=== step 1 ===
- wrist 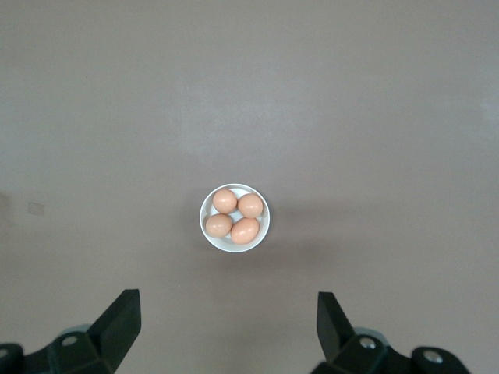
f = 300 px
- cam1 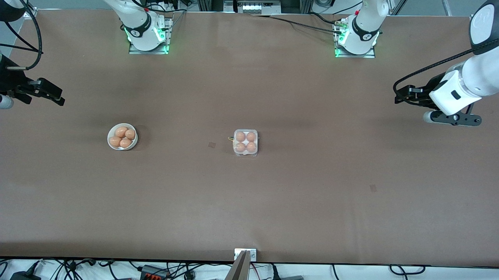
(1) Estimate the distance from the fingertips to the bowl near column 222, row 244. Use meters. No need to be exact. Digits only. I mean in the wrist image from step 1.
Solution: 0.37
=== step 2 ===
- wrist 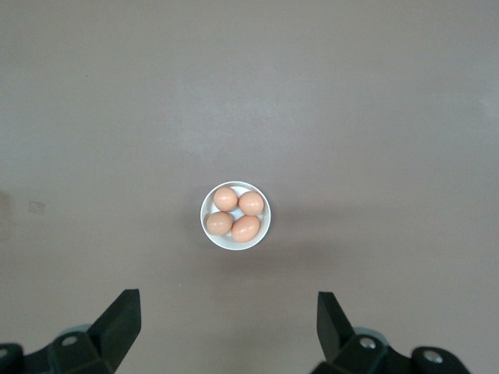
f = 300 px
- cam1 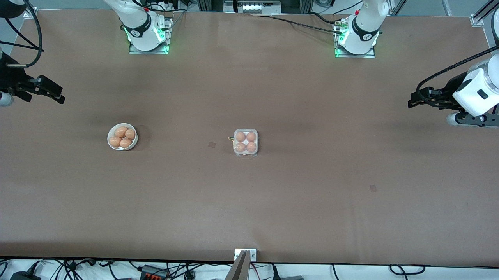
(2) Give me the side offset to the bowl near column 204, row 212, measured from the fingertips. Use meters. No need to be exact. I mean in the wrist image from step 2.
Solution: left 0.07
